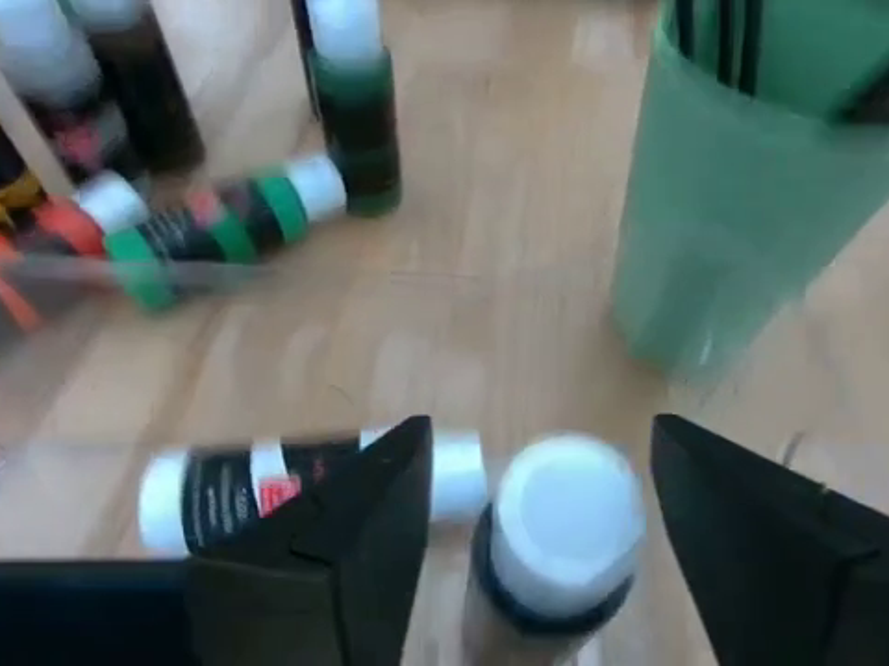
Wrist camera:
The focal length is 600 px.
Q: To nudge the green cup with the gripper, which way should the gripper head, right or left, from the camera's view?
A: right
Q: Filling the blank in 'the green cup is to the ___ of the white cap located at column 313, row 174', which word makes it true, left or right?
A: right
Q: Is it false that the white cap located at column 313, row 174 is closer to the camera than the green cup?
A: yes
